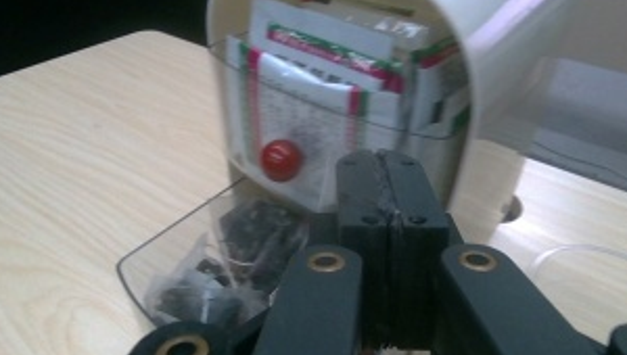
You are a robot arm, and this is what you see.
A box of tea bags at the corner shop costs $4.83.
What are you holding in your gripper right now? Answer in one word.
Nothing

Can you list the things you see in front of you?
I see a pale container with a clear front and a red knob, some packets inside it, a clear tray holding dark items in plastic wrapping, and a light wooden table.

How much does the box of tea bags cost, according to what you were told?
It costs $4.83.

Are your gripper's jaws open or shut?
My gripper's jaws are shut.

Is the white dispenser near x=391, y=40 nearer than 20 inches to the camera or not?
Yep

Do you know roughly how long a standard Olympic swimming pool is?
An Olympic swimming pool is 50 metres long.

